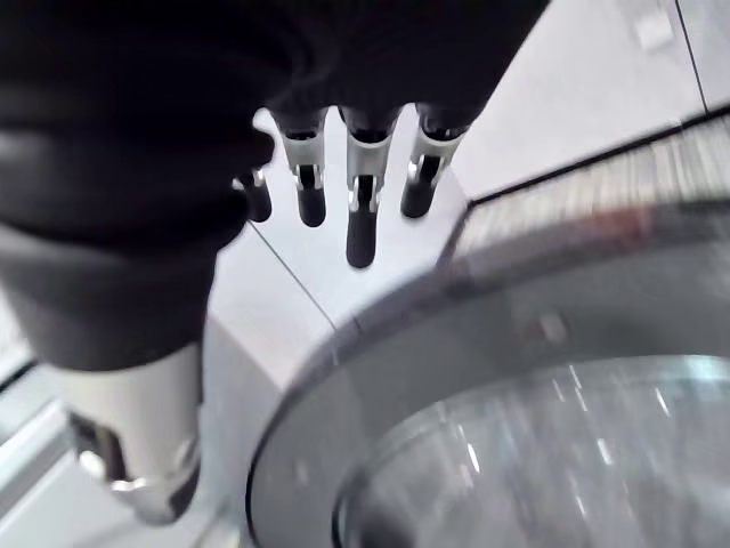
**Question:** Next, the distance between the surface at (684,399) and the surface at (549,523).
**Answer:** 87 mm

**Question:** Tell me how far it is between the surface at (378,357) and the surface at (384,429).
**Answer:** 39 mm

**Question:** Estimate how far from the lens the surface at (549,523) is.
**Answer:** 176 mm

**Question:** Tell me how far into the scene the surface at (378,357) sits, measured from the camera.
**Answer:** 133 mm

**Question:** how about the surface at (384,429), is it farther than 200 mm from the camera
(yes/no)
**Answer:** No

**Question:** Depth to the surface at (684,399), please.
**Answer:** 142 mm

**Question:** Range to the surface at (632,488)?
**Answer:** 163 mm

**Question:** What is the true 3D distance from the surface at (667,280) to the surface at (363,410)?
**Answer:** 115 mm

